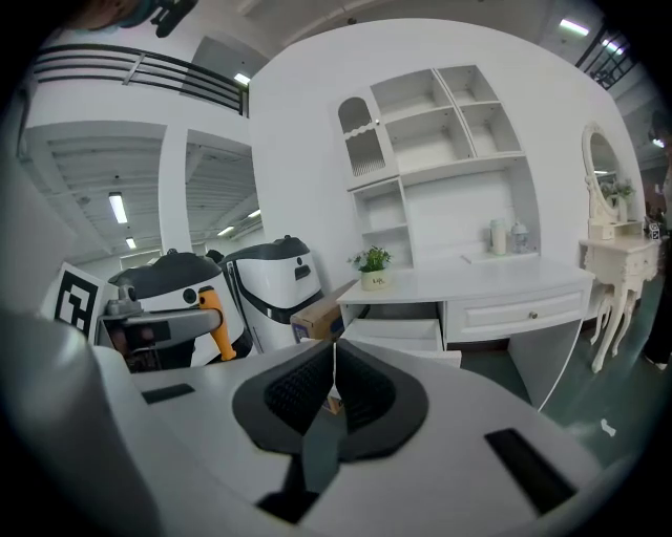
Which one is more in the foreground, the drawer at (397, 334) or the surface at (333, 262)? the drawer at (397, 334)
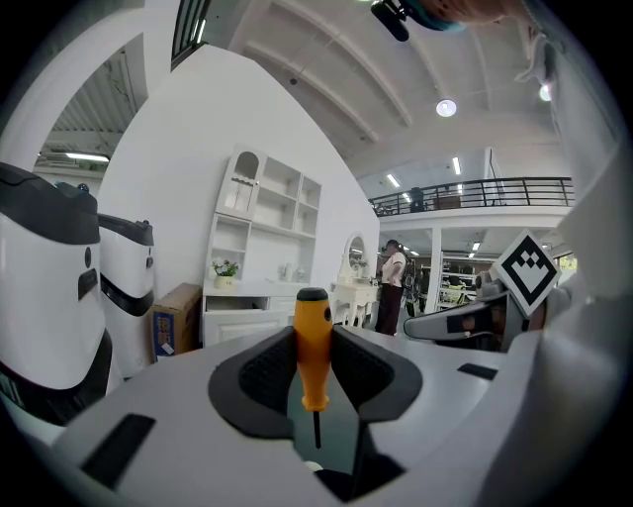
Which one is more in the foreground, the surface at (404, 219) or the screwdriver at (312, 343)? the screwdriver at (312, 343)
